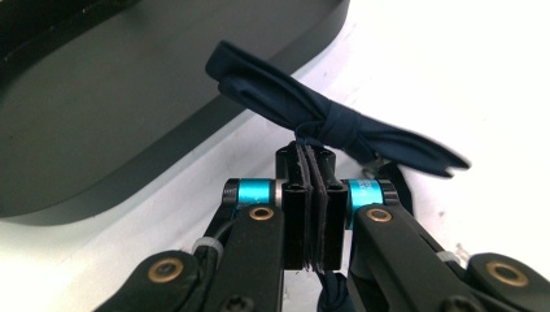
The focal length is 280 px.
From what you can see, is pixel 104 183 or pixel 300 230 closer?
pixel 300 230

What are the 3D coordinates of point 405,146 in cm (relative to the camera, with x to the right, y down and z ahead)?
(5.2, -0.4, 11.2)

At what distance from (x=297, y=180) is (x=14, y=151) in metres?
0.190

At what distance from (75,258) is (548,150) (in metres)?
0.270

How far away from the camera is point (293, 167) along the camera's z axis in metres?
0.095

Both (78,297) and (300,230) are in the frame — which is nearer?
(300,230)

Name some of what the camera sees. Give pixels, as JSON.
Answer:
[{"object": "dark navy fabric bow tie", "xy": [324, 124]}]

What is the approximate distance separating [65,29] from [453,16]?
0.283 meters

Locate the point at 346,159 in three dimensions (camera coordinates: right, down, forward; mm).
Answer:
(42, 2, 164)

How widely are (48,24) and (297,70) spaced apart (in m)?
0.183

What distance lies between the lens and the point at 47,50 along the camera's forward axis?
0.663 feet

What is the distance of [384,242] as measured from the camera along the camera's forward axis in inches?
2.45

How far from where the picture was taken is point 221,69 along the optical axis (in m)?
0.109

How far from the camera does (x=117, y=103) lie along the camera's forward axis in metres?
0.184

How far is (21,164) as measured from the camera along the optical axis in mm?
171

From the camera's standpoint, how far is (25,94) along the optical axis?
0.624 feet

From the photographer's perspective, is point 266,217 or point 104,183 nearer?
point 266,217

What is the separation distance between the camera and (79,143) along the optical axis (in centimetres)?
17.4
